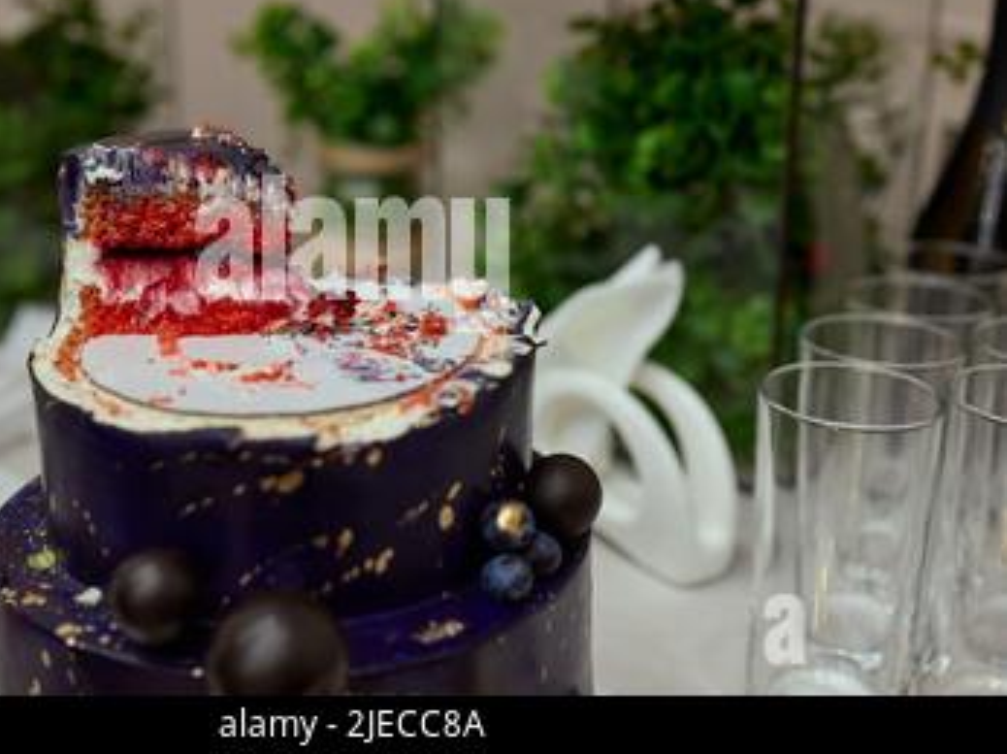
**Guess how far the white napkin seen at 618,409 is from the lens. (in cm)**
107.7 centimetres.

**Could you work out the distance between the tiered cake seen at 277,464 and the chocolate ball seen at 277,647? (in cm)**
7.0 centimetres.

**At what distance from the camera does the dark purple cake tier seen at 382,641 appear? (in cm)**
77.5 centimetres.

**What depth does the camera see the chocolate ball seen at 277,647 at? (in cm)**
72.8 centimetres.

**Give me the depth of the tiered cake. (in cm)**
76.1 centimetres.

